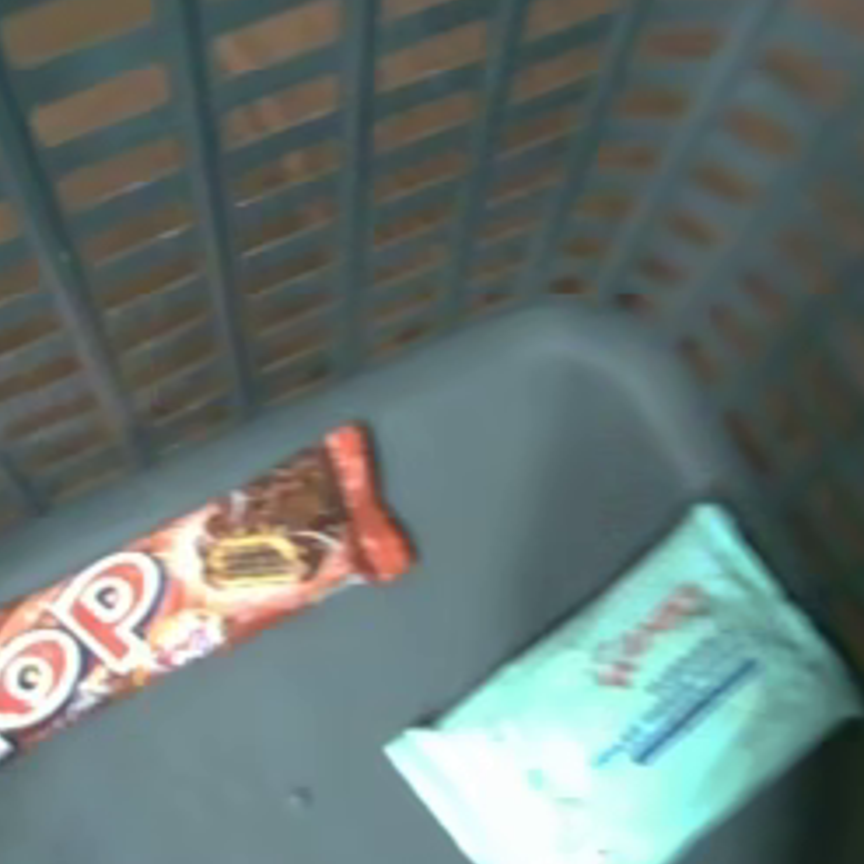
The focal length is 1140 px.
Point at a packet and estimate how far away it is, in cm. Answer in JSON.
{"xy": [680, 690], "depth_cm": 35.0}
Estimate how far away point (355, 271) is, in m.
0.315
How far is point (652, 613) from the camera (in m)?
0.358
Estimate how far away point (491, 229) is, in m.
0.329
